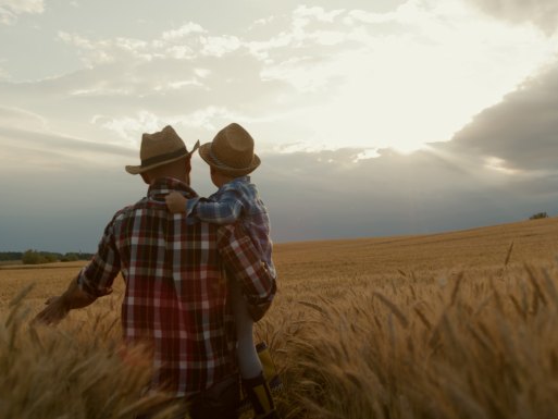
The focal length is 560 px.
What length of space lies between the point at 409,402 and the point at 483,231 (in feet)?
146

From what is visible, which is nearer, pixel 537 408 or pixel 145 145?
pixel 537 408

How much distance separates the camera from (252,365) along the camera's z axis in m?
3.27

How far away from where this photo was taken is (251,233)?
11.4 feet

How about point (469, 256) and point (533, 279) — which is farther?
point (469, 256)

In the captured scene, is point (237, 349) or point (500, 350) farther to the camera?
point (237, 349)

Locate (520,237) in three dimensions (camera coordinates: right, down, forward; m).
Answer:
(13.89, 1.63, 31.57)

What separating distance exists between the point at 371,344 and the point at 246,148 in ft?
5.41

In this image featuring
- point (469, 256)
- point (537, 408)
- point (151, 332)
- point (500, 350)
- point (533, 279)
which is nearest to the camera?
point (537, 408)

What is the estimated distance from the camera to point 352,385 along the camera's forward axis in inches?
91.3

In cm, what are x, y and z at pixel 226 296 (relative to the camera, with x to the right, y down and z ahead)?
(-31, 51, 333)

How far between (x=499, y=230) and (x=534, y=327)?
43015mm

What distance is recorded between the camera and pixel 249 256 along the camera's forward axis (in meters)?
3.16

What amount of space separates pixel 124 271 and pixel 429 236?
46.3m

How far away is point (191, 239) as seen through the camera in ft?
10.3

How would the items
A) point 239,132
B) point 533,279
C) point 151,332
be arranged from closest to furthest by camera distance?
point 533,279, point 151,332, point 239,132

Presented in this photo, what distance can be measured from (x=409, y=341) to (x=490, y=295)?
35 cm

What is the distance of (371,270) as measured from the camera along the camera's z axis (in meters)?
18.6

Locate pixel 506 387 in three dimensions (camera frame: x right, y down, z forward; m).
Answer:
(0.61, 0.48, 1.47)

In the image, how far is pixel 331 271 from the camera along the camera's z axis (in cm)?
1957

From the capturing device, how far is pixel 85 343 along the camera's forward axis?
2933 millimetres

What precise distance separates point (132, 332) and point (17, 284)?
18574 mm

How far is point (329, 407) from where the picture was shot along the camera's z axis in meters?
2.89
